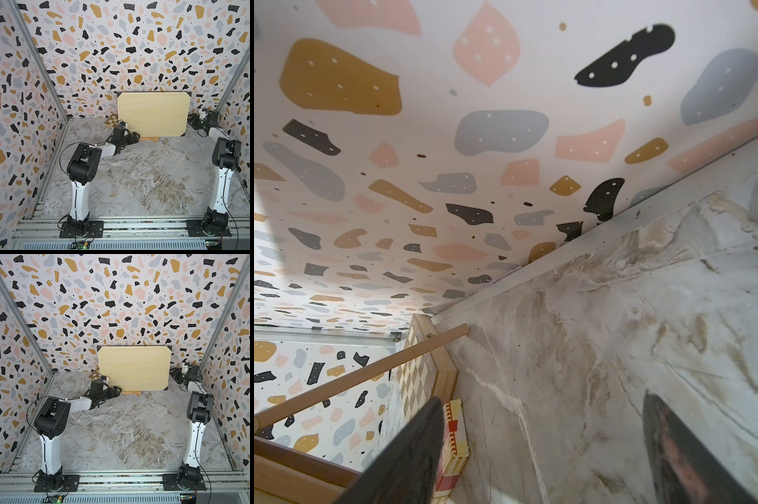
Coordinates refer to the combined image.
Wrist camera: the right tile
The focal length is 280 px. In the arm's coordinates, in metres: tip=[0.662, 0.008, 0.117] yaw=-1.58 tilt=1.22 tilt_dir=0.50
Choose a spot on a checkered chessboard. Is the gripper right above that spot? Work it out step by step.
Checkered chessboard: at (420, 375)
Spot straight below the gripper: (690, 414)
Offset right in the image ≈ -0.402 m
Offset up in the image ≈ 0.047 m
Image right, in the arm's axes = (cos(yaw), sin(yaw)) = (cos(-1.58), sin(-1.58)) = (-0.009, -1.000)
Image up, in the arm's axes = (-sin(yaw), cos(yaw)) = (1.000, -0.009)
Move = offset right × image right + offset up × image up = -0.402 × (-0.009, -1.000) + 0.047 × (1.000, -0.009) = (0.051, 0.402) m
Target = tip + move = (0.662, 0.008) + (0.051, 0.402) = (0.713, 0.410) m
Distance to move = √(0.051² + 0.402²) = 0.405 m
Lined up (within 0.02 m)? 0.405 ≥ 0.02, so no
